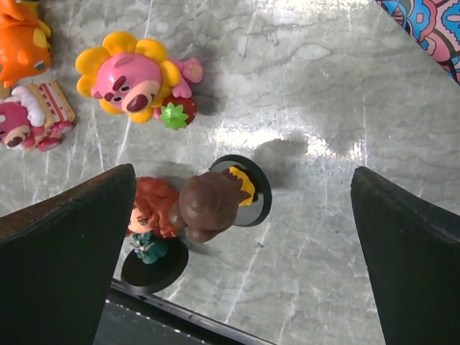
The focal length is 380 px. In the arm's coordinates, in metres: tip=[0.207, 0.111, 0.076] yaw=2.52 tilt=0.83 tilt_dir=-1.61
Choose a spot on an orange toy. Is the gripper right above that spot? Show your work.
Orange toy: at (20, 34)
Where the gripper would land: (309, 138)
Offset right in the image ≈ -0.214 m
Offset up in the image ≈ 0.058 m
Image right, in the arm's axes = (cos(yaw), sin(yaw)) = (cos(2.52), sin(2.52)) = (-0.813, 0.582)
Image up, in the arm's axes = (-sin(yaw), cos(yaw)) = (-0.582, -0.813)
Move = offset right · image right + offset up · image up = -0.214 · (-0.813, 0.582) + 0.058 · (-0.582, -0.813) = (0.140, -0.172) m
Target = tip + move = (0.207, 0.111) + (0.140, -0.172) = (0.347, -0.061) m
Length of the move = √(0.140² + (-0.172)²) = 0.222 m
Lined up (within 0.02 m)? 0.222 ≥ 0.02, so no
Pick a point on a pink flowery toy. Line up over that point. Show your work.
Pink flowery toy: at (129, 74)
Where the gripper would land: (309, 138)
Offset right in the image ≈ -0.081 m
Offset up in the image ≈ 0.034 m
Image right, in the arm's axes = (cos(yaw), sin(yaw)) = (cos(2.52), sin(2.52)) = (-0.813, 0.582)
Image up, in the arm's axes = (-sin(yaw), cos(yaw)) = (-0.582, -0.813)
Move = offset right · image right + offset up · image up = -0.081 · (-0.813, 0.582) + 0.034 · (-0.582, -0.813) = (0.046, -0.075) m
Target = tip + move = (0.207, 0.111) + (0.046, -0.075) = (0.253, 0.036) m
Length of the move = √(0.046² + (-0.075)²) = 0.088 m
Lined up to begin with (within 0.02 m)? 0.088 ≥ 0.02, so no
